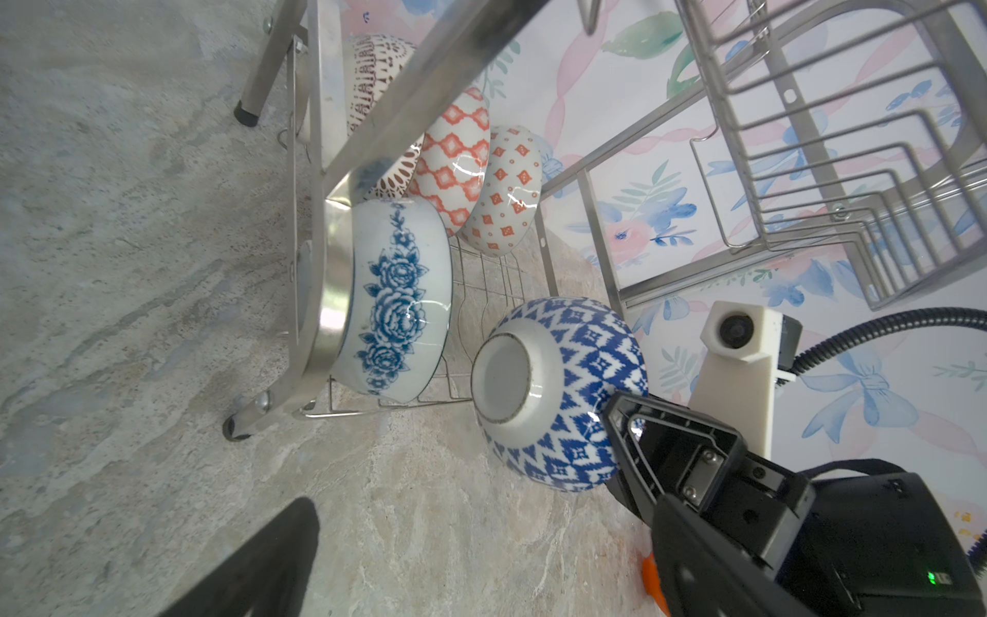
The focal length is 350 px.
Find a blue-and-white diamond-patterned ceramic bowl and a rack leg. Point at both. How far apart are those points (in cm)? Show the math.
Blue-and-white diamond-patterned ceramic bowl: at (560, 354), depth ≈ 18.1 cm
Rack leg: at (286, 22), depth ≈ 22.0 cm
Offset in the image plane ≈ 25.5 cm
Depth offset = 22.0 - 18.1 = 3.9 cm
Distance = sqrt(offset in the image plane^2 + depth offset^2) = sqrt(25.5^2 + 3.9^2) = 25.8 cm
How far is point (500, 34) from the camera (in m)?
0.089
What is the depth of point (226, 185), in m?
0.255
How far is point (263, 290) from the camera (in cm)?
25.3
